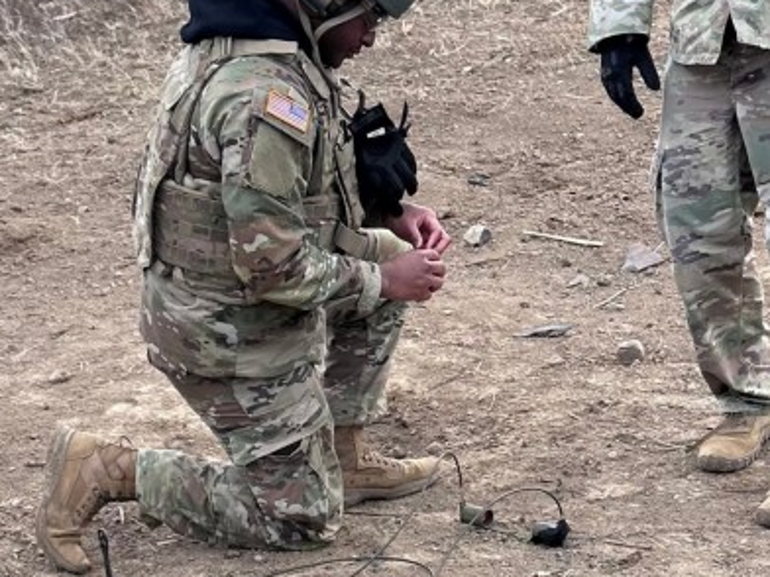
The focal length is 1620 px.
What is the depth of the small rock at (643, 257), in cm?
608.6
